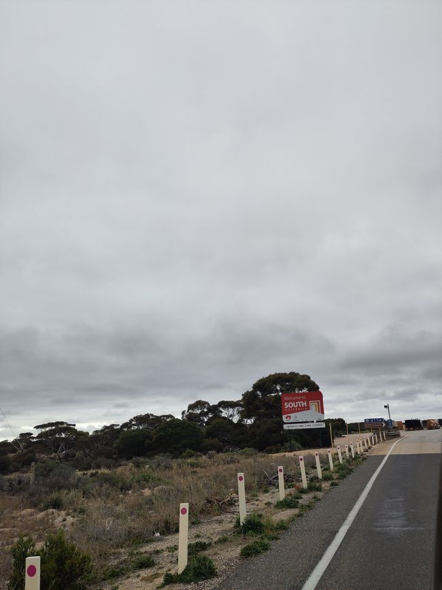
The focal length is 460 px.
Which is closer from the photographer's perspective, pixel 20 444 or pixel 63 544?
pixel 63 544

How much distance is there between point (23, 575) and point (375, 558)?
217 inches

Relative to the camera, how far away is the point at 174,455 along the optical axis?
45.9 m

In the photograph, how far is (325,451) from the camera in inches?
1371

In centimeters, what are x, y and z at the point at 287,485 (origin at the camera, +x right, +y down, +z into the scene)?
(255, 726, 1744)

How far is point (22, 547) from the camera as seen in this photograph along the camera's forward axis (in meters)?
7.60

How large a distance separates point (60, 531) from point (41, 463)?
1310 inches

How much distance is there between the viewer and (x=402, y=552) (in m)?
7.23

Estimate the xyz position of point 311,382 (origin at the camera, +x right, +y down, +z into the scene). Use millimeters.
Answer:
(10513, 10080, 52969)

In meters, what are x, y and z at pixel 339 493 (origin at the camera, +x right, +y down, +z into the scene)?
(3.74, 6.24, 14.43)

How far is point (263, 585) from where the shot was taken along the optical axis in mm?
6203

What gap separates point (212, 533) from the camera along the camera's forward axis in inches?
408

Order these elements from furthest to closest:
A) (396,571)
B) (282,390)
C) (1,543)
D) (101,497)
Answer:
(282,390)
(101,497)
(1,543)
(396,571)

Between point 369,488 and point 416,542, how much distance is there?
757 centimetres

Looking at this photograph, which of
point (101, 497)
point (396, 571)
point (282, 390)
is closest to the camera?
point (396, 571)

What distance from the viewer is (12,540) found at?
13.2 meters

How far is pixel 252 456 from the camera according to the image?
34938 mm

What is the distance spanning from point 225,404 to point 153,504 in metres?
53.2

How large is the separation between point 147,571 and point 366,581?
4069 mm

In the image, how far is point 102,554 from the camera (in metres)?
9.77

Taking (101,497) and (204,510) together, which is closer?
(204,510)

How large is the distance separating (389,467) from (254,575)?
16657mm

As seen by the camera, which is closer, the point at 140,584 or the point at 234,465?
the point at 140,584
